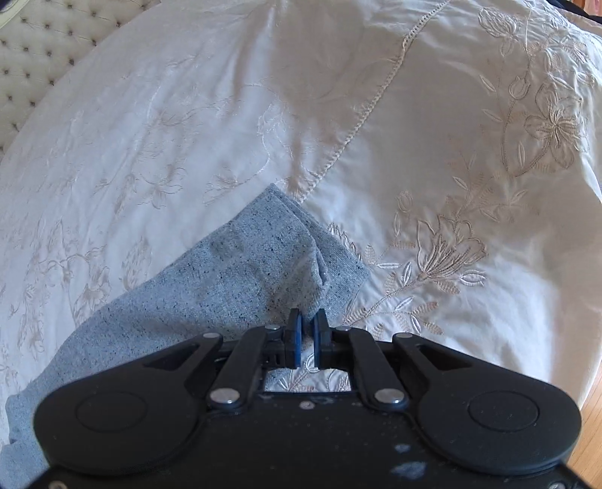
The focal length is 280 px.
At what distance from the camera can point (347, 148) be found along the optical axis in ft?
0.86

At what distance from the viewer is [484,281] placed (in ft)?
0.60

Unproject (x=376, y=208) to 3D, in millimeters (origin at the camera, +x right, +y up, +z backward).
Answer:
(60, 36, -237)

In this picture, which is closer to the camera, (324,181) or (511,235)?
(511,235)

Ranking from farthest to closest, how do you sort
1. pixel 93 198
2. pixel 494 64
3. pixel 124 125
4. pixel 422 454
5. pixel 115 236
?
pixel 124 125
pixel 93 198
pixel 115 236
pixel 494 64
pixel 422 454

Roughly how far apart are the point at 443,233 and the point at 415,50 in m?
0.18

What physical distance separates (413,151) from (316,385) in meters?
0.22

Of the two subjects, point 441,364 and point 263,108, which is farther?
point 263,108

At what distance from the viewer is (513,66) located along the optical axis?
0.479ft

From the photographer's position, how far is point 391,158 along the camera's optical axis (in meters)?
0.24

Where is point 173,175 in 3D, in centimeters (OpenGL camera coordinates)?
(-17.2, 9.6, -32.2)

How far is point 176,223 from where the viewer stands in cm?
28.8

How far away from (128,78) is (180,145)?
57.6 cm

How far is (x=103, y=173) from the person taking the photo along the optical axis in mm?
392

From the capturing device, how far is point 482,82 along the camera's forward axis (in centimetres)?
17.2

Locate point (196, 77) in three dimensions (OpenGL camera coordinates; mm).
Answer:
(-208, 324, -424)

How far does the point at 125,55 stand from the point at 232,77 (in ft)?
2.71

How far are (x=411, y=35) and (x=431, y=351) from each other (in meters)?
0.28

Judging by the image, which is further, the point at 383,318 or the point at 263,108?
the point at 263,108

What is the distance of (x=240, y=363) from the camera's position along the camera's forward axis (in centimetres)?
7.2

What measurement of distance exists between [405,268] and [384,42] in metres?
0.23

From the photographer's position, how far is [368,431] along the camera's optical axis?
0.05 m

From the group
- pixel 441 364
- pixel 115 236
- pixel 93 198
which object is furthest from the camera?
pixel 93 198
